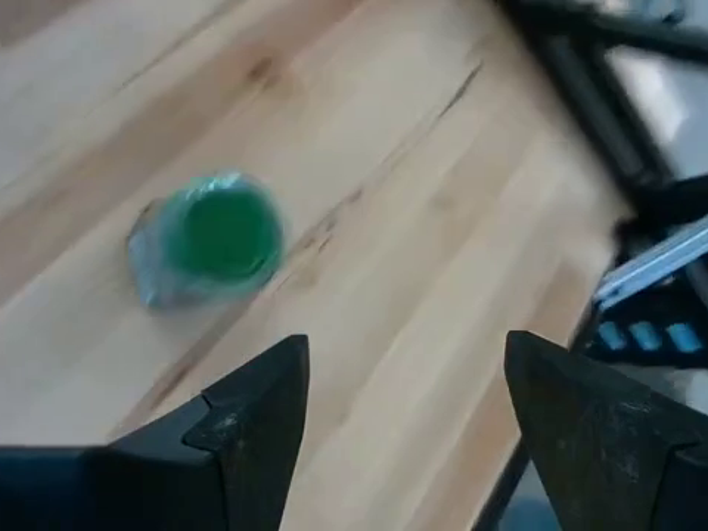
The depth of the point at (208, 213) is 16.5 cm.
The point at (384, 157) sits 33.3 cm from the camera.
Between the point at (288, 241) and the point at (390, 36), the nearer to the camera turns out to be the point at (288, 241).
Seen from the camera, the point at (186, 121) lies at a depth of 27.0 cm.
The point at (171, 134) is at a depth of 26.5 cm.
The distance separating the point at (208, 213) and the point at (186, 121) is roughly 13.0 cm.
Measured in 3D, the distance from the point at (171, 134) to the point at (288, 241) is 8.8 cm.
